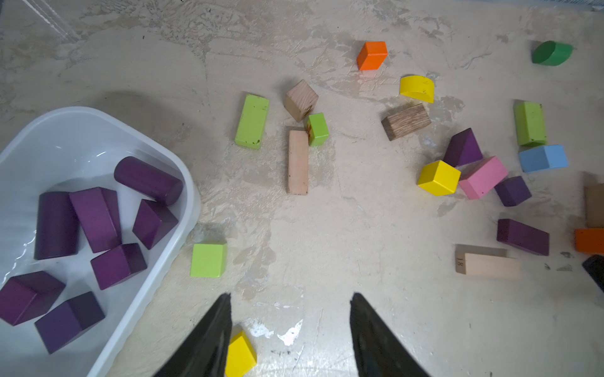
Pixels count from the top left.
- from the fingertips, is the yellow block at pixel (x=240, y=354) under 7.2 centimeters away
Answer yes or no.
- No.
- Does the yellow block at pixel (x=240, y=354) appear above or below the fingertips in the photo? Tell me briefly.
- The yellow block at pixel (x=240, y=354) appears below the fingertips in the photo.
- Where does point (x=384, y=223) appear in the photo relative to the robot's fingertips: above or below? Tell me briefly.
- Point (x=384, y=223) appears above the robot's fingertips in the photo.
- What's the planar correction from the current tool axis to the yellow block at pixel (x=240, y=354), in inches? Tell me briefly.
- Go 2.0 inches to the left and 5.9 inches down.
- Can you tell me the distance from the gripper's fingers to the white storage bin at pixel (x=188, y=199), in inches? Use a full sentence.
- From the end effector fingertips to the white storage bin at pixel (x=188, y=199) it is 5.4 inches.
